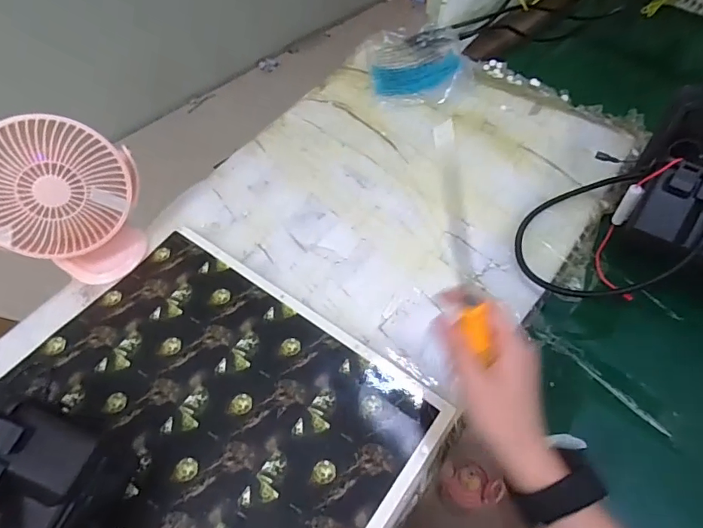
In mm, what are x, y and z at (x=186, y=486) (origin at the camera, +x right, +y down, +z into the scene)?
(-146, 198, 427)

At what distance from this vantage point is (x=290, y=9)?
2.146 m

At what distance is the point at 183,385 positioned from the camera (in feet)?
1.565

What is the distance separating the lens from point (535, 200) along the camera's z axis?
1.882ft

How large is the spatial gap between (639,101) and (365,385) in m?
0.869

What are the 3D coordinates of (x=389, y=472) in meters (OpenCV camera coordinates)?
(0.034, 0.185, 0.426)

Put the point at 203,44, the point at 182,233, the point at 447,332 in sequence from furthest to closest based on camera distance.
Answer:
the point at 203,44 > the point at 182,233 > the point at 447,332

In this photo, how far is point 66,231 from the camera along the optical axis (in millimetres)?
518

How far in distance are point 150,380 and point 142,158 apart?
142.9 centimetres

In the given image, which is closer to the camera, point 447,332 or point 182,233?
point 447,332

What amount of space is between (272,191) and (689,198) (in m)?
0.456

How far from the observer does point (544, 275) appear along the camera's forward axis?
0.526 m

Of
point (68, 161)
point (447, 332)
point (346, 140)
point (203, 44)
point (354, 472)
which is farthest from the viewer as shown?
point (203, 44)

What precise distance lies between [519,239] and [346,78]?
372 mm

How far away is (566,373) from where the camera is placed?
48.1cm

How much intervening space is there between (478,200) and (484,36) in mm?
484

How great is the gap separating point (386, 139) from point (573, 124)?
253mm

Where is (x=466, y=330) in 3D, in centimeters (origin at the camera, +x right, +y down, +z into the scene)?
(8.8, 5.0, 36.7)

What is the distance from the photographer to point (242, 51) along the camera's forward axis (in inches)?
81.25

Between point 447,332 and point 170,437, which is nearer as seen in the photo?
point 447,332

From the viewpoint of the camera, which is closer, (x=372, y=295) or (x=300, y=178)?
(x=372, y=295)

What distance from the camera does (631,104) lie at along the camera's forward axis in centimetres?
96.7

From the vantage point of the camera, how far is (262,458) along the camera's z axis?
437 millimetres
